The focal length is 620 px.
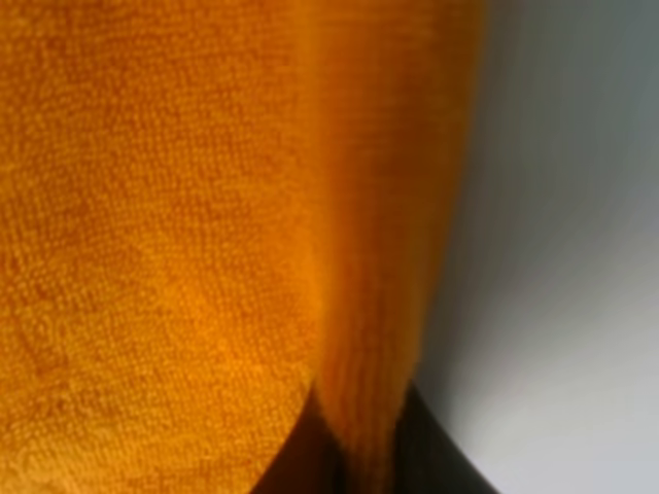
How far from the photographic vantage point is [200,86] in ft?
0.358

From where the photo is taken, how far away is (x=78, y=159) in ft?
0.366

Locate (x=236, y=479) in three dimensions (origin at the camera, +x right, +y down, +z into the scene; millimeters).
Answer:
(-19, 48, 128)

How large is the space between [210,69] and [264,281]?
0.130 ft

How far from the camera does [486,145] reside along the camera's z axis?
0.115 metres

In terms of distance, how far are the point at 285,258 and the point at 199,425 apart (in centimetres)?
3.8

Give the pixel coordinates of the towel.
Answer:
(154, 205)

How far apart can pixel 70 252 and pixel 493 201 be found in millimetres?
79

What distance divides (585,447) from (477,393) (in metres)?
0.026

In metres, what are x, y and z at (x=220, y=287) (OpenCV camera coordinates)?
(-0.020, 0.008, 0.118)

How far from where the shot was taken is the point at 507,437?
0.448 ft

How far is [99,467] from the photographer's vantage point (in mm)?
126

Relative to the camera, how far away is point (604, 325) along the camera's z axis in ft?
0.407

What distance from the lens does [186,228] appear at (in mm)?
115

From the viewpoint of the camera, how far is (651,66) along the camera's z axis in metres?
0.106
